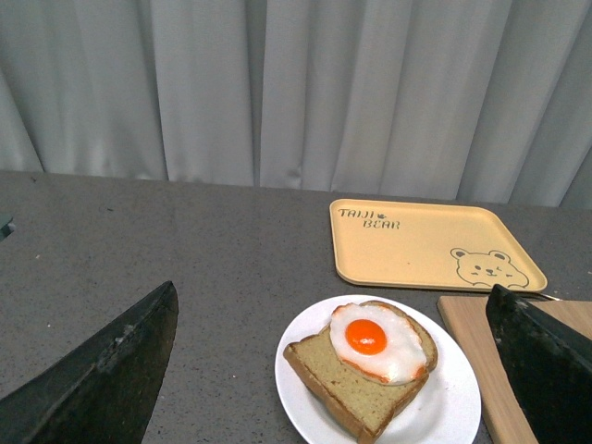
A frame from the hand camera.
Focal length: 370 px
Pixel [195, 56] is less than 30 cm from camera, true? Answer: no
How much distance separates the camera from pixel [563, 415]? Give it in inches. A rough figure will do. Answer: 3 in
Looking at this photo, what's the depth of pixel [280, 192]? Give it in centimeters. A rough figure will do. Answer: 73 cm
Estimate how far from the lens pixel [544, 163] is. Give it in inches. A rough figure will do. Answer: 28 in
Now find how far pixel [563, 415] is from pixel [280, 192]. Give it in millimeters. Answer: 674 mm
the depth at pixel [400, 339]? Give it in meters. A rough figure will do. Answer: 0.36 m
